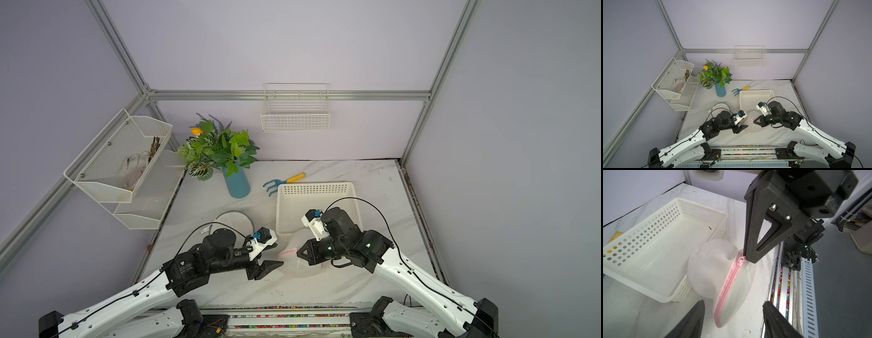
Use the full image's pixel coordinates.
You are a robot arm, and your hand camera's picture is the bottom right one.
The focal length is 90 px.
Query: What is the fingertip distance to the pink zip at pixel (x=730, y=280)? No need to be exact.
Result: 4 cm.
